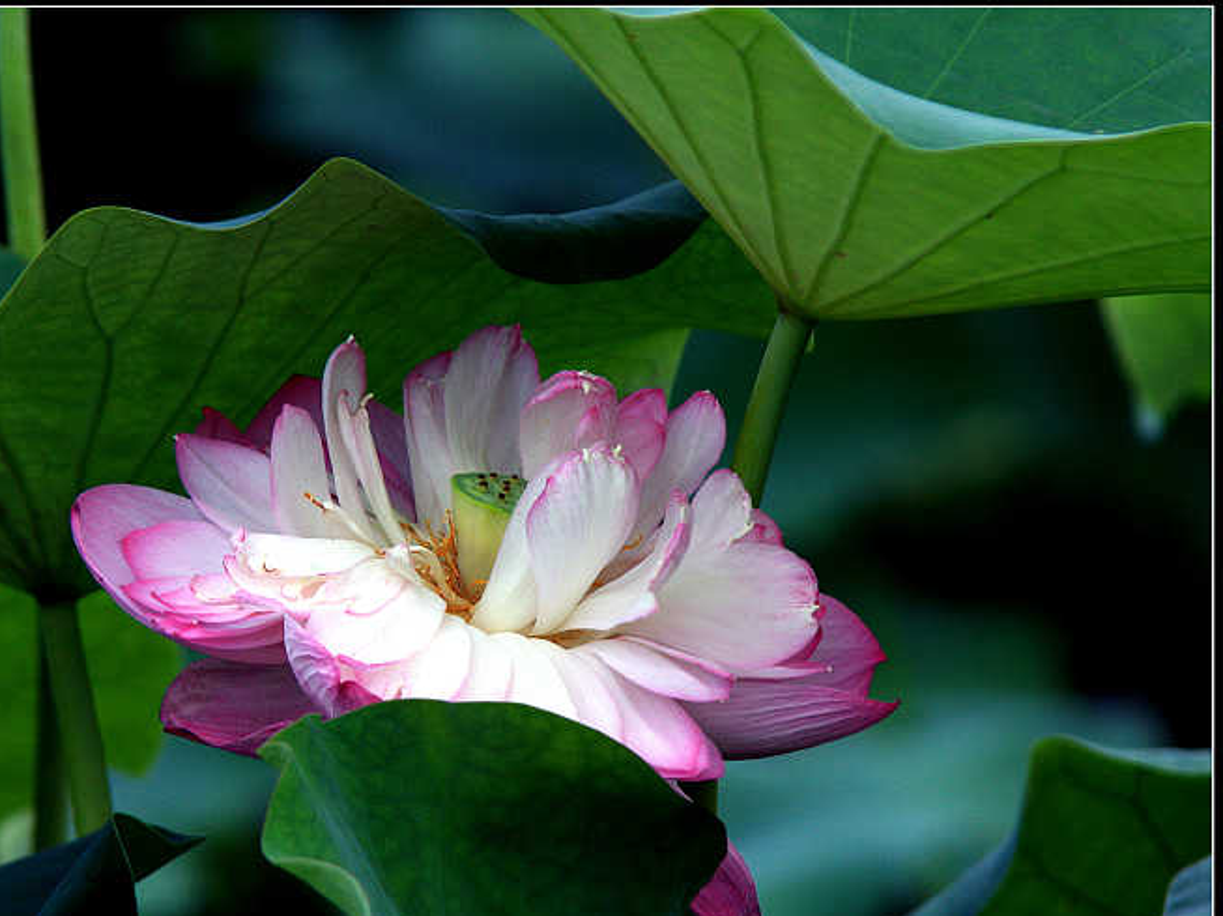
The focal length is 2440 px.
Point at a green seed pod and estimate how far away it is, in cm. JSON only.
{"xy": [481, 518], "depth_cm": 63.4}
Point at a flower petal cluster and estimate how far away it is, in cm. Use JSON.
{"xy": [492, 584], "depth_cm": 61.5}
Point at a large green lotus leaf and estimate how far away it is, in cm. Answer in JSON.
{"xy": [172, 341], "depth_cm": 70.3}
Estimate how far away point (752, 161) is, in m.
0.635
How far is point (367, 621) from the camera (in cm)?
59.7
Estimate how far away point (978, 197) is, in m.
0.613
